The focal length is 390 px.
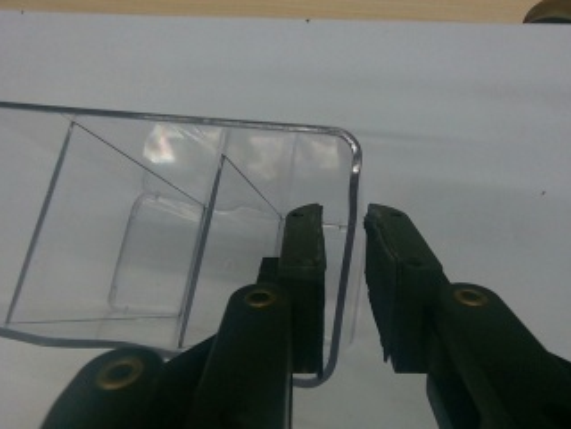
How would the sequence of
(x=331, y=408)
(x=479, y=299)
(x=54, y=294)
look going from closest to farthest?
(x=479, y=299), (x=331, y=408), (x=54, y=294)

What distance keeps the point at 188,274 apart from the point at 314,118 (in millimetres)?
106

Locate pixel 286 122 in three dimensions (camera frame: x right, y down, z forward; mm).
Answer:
(1, -51, 214)

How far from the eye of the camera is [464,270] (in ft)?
0.571

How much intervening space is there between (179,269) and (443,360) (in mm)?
167

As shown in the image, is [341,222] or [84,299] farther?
[84,299]

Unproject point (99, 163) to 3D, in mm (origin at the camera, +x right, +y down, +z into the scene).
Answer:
(-108, -30, 233)

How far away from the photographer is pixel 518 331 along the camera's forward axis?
59mm

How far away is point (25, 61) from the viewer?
0.886ft

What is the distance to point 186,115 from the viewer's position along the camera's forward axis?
0.230 metres

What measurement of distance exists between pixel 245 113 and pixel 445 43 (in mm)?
116

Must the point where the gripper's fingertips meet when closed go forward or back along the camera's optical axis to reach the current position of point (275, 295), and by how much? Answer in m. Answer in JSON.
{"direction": "back", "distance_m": 0.040}

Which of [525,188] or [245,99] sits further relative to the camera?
[245,99]

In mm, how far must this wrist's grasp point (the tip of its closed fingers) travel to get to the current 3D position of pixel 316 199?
84

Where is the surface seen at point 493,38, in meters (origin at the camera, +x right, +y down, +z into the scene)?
(0.111, -0.094, 0.199)

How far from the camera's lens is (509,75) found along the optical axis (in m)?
0.192

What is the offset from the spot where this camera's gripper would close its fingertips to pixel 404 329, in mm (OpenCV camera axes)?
(7, 16, -37)

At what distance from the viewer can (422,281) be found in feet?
0.238

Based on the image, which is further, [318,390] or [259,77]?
[259,77]

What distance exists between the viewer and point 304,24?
229 millimetres

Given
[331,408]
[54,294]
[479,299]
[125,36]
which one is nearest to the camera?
[479,299]

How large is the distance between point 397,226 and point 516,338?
0.128ft

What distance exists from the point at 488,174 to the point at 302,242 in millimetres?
136

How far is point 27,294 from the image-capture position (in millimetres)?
225

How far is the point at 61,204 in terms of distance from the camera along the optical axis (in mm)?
234

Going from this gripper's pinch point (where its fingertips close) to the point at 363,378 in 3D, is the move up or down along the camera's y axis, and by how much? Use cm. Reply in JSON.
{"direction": "down", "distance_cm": 6.8}

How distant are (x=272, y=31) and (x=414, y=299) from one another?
0.205m
